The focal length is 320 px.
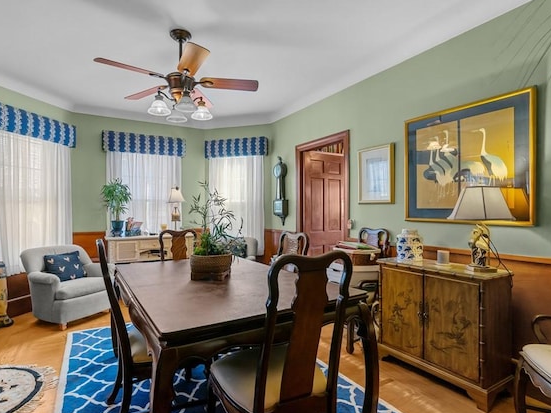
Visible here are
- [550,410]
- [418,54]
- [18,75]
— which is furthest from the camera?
[18,75]

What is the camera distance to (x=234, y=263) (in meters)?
2.68

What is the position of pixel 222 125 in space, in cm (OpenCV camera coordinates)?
(-93, -142, 546)

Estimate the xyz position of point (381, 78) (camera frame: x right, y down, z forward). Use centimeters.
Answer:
(110, -134, 336)

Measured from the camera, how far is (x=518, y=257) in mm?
2322

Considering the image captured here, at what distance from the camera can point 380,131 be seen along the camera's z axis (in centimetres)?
339

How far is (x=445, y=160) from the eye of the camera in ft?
9.08

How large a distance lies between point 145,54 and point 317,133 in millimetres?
2296

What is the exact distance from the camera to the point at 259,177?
209 inches

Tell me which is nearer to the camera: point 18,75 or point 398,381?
point 398,381

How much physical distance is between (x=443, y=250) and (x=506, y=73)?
1404 millimetres

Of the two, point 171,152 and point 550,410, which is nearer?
point 550,410

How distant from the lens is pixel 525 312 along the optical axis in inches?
91.1

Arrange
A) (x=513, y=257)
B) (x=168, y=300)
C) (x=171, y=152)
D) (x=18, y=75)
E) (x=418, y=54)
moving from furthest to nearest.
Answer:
(x=171, y=152) → (x=18, y=75) → (x=418, y=54) → (x=513, y=257) → (x=168, y=300)

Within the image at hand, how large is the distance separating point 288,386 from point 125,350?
92 cm

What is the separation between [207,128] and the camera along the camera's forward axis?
5.54 metres

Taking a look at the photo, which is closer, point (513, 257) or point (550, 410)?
point (550, 410)

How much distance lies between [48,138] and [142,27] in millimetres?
2459

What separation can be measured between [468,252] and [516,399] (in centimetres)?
105

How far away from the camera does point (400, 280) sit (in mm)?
2590

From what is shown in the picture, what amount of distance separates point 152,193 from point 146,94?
2.44m

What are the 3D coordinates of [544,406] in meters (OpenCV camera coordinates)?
(1.77, 1.32, 2.18)

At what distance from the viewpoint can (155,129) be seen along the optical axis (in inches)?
207
